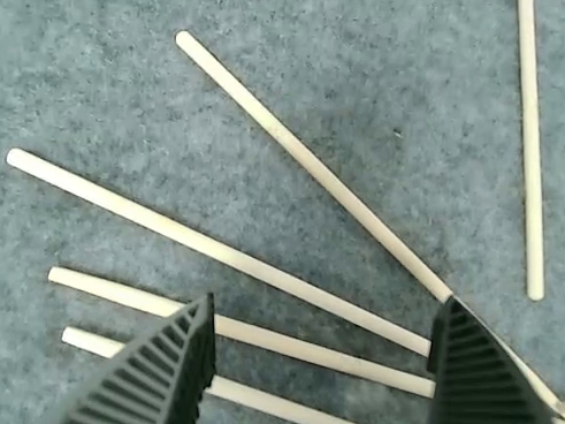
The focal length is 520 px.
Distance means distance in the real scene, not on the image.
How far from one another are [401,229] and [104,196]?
0.096 m

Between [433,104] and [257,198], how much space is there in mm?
72

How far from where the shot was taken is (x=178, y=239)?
158mm

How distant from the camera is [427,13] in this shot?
19.2cm

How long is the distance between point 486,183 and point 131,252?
0.122m

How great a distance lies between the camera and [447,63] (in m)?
0.189

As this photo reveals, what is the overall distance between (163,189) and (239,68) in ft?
0.159

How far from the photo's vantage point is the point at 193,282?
0.522 feet

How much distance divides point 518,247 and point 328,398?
8.4 cm

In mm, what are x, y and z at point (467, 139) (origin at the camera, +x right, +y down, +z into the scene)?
(65, -25, 185)

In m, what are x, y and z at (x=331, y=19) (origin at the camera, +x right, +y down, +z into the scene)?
(0.017, -0.067, 0.185)

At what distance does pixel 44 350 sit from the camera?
0.148 meters

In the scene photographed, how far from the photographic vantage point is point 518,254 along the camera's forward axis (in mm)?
181

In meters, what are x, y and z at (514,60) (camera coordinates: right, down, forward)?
(0.085, -0.055, 0.195)

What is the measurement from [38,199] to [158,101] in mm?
48

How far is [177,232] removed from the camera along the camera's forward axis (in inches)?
6.24

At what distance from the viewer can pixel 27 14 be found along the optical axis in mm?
165

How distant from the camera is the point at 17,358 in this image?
0.480ft
